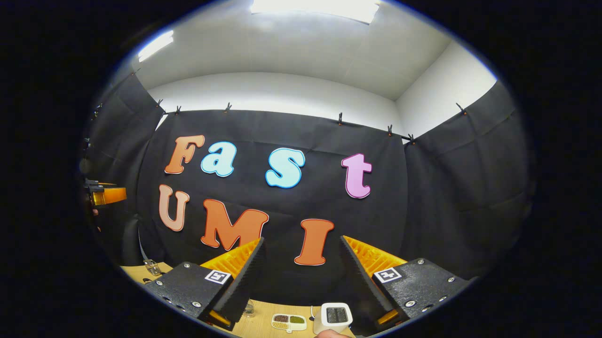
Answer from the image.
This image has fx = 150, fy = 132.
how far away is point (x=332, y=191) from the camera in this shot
731 mm
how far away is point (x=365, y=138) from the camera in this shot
878 mm
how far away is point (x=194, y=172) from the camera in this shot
734 mm
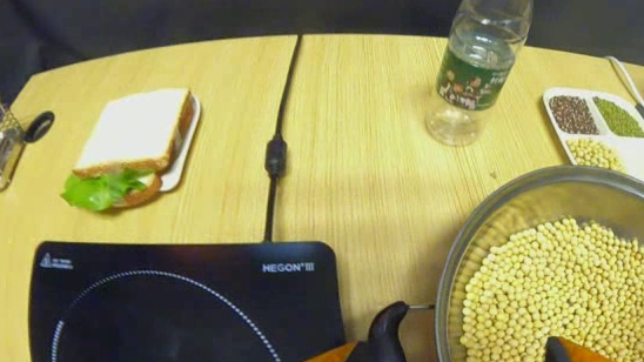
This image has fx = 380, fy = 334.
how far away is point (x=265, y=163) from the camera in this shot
305 mm
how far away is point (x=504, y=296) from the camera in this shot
224 mm
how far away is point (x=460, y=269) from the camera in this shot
213 mm
